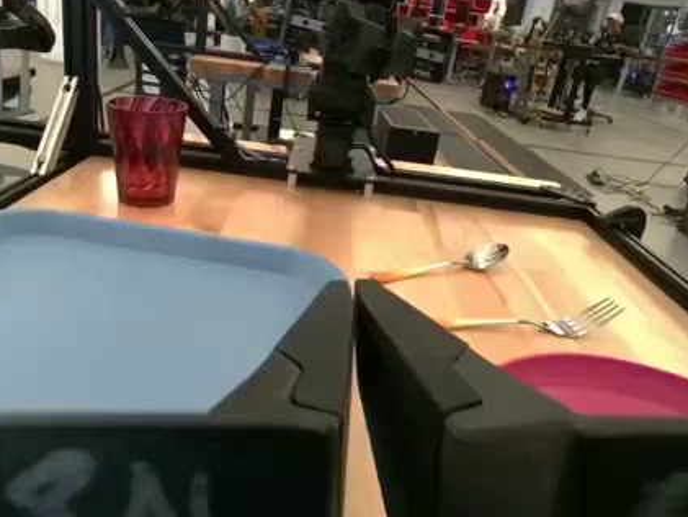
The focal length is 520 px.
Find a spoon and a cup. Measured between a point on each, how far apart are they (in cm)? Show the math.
Spoon: at (489, 254), depth ~ 57.9 cm
Cup: at (147, 116), depth ~ 56.5 cm
Difference in the image plane ~ 40.4 cm
Depth difference = 57.9 - 56.5 = 1.4 cm
Straight-line distance = sqrt(difference in the image plane**2 + depth difference**2) = sqrt(40.4**2 + 1.4**2) = 40.4 cm
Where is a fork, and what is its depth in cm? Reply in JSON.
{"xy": [577, 326], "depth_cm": 46.7}
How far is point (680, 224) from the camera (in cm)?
361.8
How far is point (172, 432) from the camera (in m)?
0.034
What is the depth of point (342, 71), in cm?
69.3
